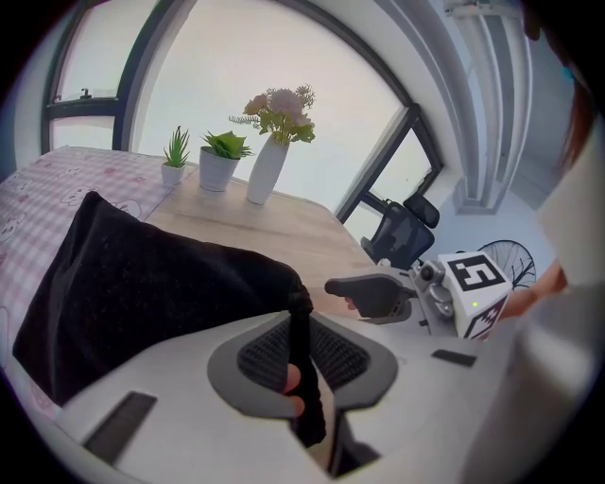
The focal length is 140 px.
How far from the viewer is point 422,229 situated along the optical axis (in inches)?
39.85

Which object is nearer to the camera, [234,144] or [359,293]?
[359,293]

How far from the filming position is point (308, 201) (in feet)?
2.186

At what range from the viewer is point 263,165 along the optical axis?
1.108ft

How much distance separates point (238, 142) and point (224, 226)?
0.818ft

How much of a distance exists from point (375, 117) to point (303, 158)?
65.6 cm

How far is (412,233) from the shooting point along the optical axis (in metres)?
1.041

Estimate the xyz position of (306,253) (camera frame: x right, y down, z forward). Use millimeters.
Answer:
(10, 28, 333)

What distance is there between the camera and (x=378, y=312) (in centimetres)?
17.6

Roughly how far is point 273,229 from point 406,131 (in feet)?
4.393

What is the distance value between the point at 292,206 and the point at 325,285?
1.299 feet

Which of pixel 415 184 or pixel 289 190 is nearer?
pixel 289 190

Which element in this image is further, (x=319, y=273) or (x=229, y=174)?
(x=229, y=174)

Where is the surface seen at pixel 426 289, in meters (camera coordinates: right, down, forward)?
(0.138, 0.053, 0.124)

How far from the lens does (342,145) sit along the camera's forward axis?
2.943 ft

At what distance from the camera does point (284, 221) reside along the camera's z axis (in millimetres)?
398

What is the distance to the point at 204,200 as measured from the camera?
0.961 ft

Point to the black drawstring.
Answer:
[299, 318]
